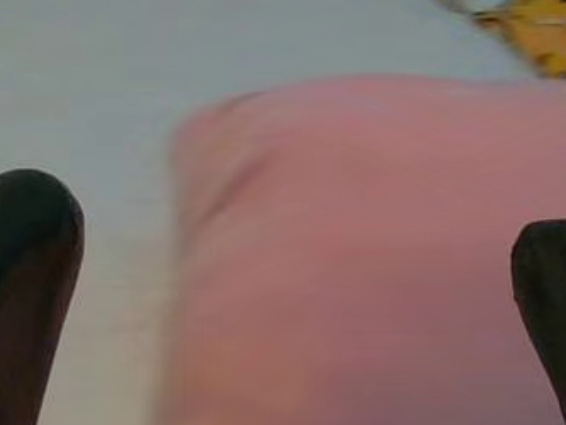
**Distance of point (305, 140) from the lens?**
That's 27.9 centimeters.

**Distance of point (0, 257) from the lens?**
That's 7.4 centimeters.

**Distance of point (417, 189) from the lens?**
That's 24.6 centimeters.

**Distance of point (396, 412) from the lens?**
That's 20.4 centimeters.

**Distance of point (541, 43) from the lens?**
That's 77.2 centimeters.

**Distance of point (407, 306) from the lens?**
That's 21.7 centimeters.

